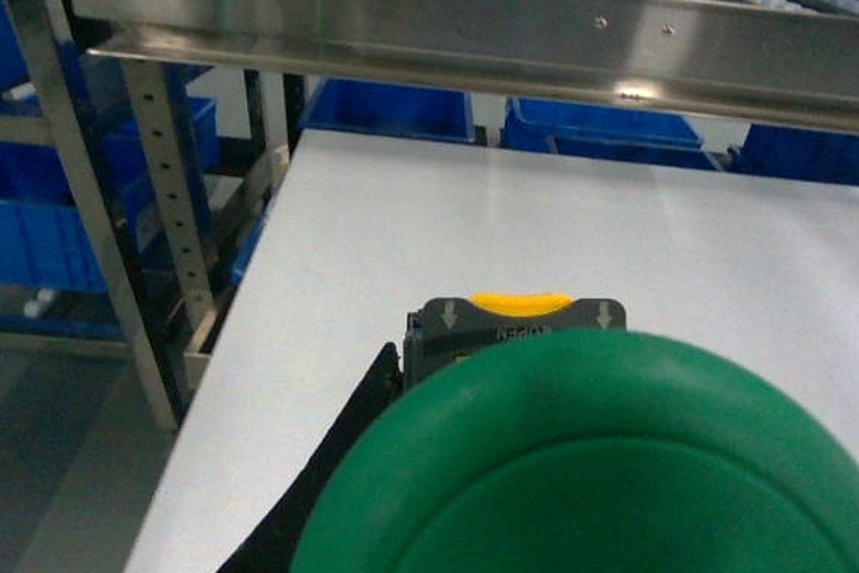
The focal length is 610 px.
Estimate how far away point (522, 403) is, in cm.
6.7
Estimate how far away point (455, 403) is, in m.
0.068
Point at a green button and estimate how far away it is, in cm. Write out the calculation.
Position in the image: (612, 465)
Edges: (348, 452), (847, 452)
Apparent span = 847 - 348 = 499 px
Real span ≈ 5.6 cm
Distance from the camera = focal length · real span / apparent span = 610 · 5.6 / 499 = 6.8 cm
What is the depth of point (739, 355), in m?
0.446
